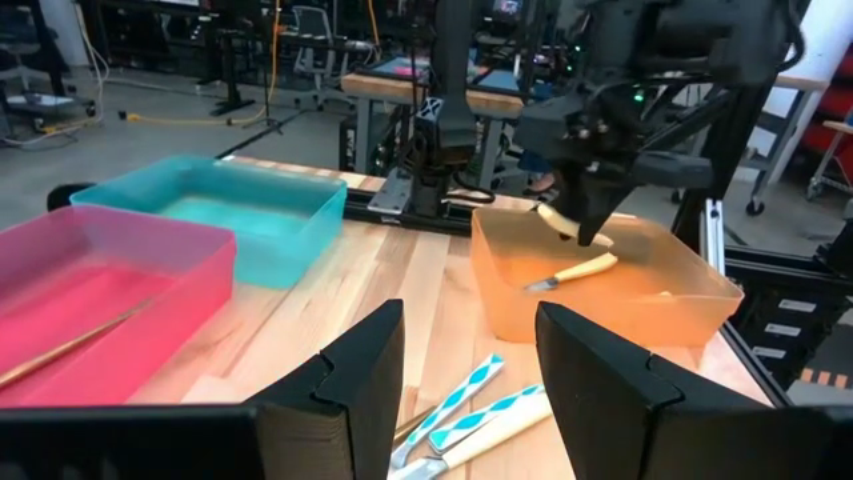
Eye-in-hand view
Query: Left or right: which lateral move takes the gripper away from the orange plastic tray at (661, 299)?
Result: Left
Query: Toward which side of the frame must the orange plastic tray at (661, 299) be moved to get to the teal-and-white striped handle at (448, 435)? Say left or right.
Result: Left
Query: Ignoring horizontal offset, is the orange plastic tray at (661, 299) down or up from the teal-and-white striped handle at (448, 435) in the frame?
Result: Up
Query: If the gripper travels 77 mm the way it's pointing, do its fingertips stop short of the point level with the teal-and-white striped handle at (448, 435)? (Y/N)
Result: Y
